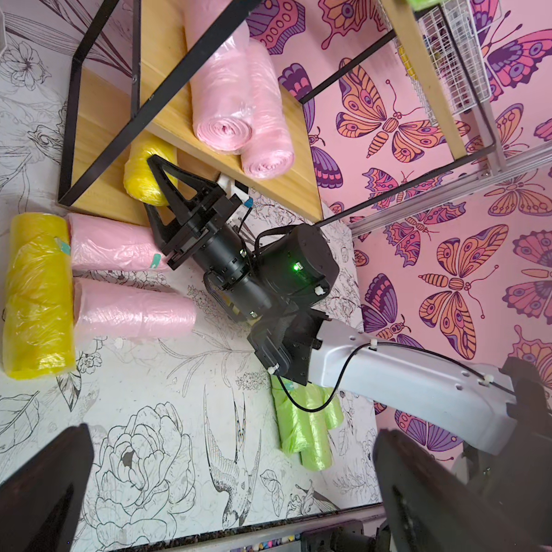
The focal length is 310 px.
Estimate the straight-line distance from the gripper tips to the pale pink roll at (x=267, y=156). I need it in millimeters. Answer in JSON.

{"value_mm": 259}

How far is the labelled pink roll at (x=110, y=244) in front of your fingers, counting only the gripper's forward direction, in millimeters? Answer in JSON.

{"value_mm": 251}

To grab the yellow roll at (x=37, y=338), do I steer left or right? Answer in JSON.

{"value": "left"}

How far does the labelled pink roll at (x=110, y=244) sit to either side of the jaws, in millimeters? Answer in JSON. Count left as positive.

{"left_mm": 136}

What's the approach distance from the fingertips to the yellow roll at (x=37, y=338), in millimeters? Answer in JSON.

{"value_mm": 145}

